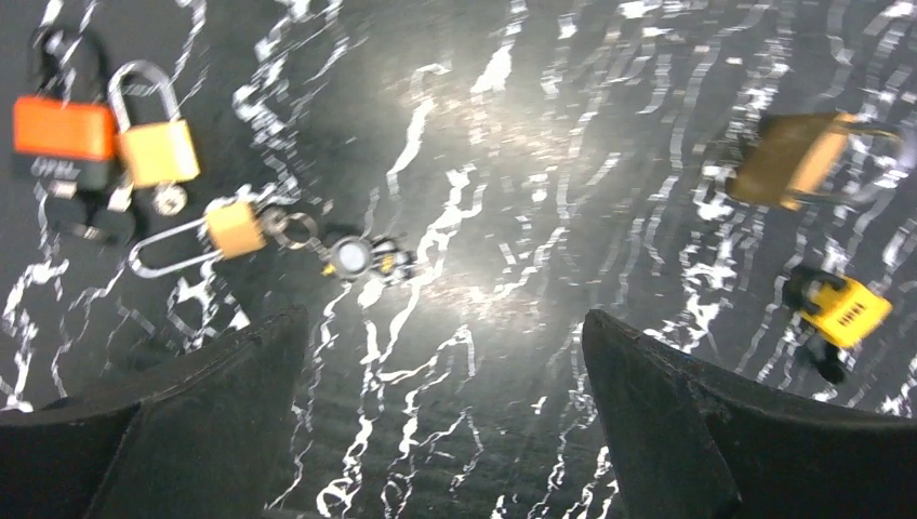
The left/right gap between the gripper fingers and the lock seen at <62, 129> measures 7.8 inches left.
Relative to the jaws, the side-to-side position of the shackle seen at <138, 67> is 6.6 inches left.
To be level with the lock seen at <62, 129>, the gripper must still advance 4.9 inches.
The shackle seen at <138, 67> lies ahead of the gripper tips, along the gripper axis, by 6.4 inches.
The depth of the small yellow padlock seen at <154, 145> is 10.1 inches.
Lining my fingers up with the small yellow padlock seen at <154, 145> takes a sideways move of 6.4 inches left.
